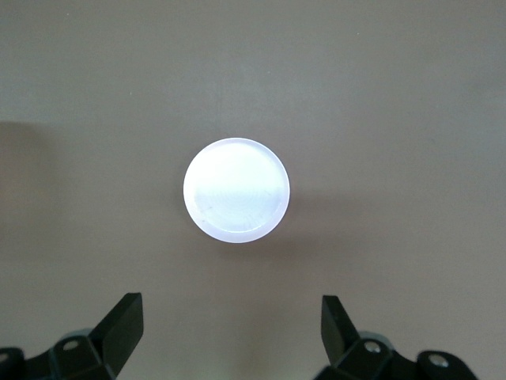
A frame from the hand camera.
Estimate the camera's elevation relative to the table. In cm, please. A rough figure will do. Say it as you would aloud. fifty-four centimetres
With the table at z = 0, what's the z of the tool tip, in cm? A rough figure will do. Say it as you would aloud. thirty-nine centimetres
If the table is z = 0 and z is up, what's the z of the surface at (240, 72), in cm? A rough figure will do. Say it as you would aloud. zero centimetres
